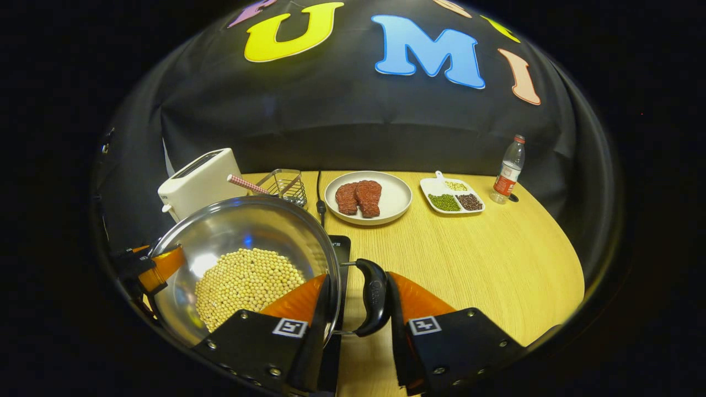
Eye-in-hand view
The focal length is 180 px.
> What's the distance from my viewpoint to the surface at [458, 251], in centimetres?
approximately 28.4 centimetres
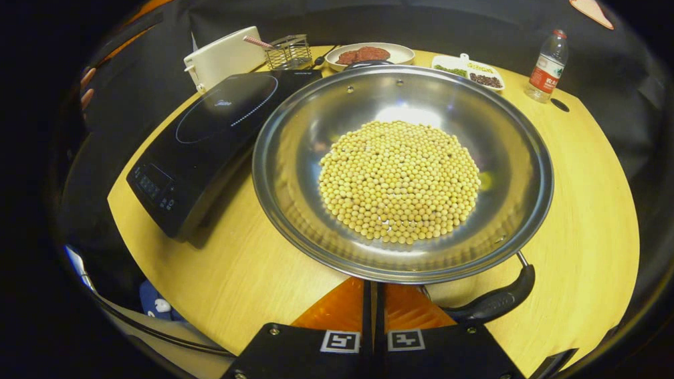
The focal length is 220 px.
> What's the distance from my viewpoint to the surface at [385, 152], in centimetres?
approximately 21.9 centimetres
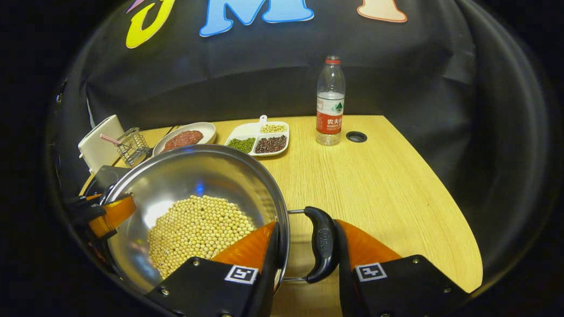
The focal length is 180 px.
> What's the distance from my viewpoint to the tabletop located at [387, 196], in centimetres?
approximately 24.4 centimetres
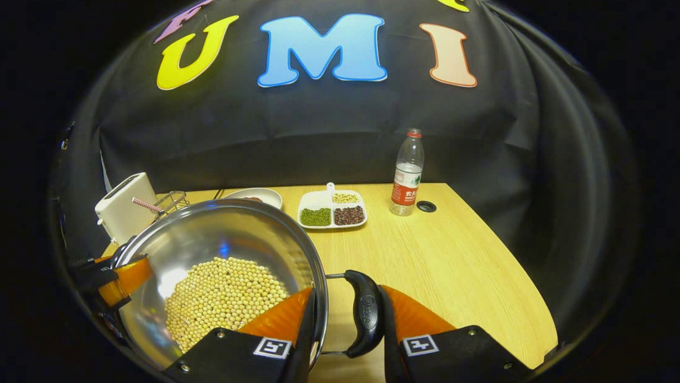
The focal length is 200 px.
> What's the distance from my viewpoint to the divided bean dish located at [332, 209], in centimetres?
approximately 46.3 centimetres
